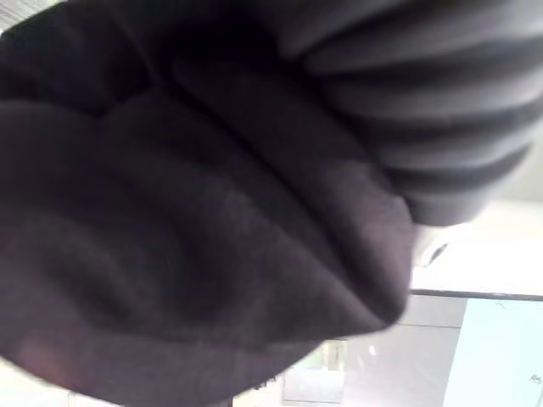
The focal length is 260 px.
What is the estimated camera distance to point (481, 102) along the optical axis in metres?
0.05

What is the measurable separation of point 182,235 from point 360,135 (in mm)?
50

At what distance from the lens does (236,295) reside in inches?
2.54

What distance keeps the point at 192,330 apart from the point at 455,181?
75 mm

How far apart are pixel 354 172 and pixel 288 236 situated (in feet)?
0.07

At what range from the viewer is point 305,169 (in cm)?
6.3

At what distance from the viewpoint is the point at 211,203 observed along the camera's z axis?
6.2 centimetres

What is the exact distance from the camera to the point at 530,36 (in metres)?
0.04

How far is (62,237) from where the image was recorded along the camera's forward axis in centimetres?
6.0

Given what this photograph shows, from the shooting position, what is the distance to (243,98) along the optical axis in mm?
63

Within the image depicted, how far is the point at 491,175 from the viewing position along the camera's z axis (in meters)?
0.06

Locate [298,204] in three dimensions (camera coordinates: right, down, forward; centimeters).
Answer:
(0.5, -0.2, 6.5)

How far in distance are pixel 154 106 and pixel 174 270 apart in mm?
43

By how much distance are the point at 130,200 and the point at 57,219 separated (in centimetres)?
1.6

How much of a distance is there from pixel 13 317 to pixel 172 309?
0.118ft

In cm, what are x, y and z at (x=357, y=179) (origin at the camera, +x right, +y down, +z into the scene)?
(2.0, -0.8, 6.4)

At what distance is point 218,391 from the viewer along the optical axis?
0.224 ft

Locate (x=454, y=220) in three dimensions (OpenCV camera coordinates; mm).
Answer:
(49, 3, 72)
